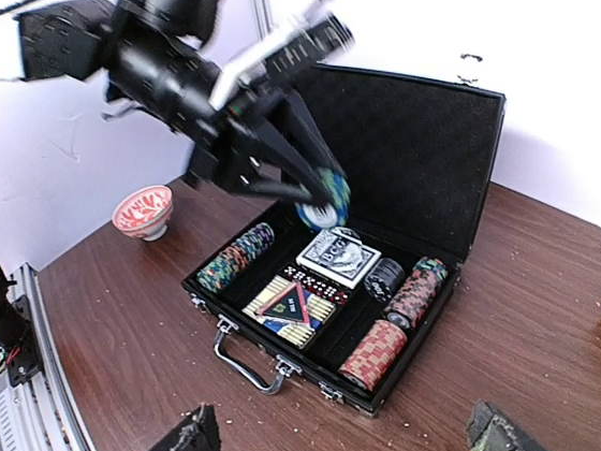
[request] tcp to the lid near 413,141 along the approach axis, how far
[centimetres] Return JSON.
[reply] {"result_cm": 36.9}
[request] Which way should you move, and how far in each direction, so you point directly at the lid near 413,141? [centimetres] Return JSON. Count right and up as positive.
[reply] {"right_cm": 8.7, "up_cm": 1.9}
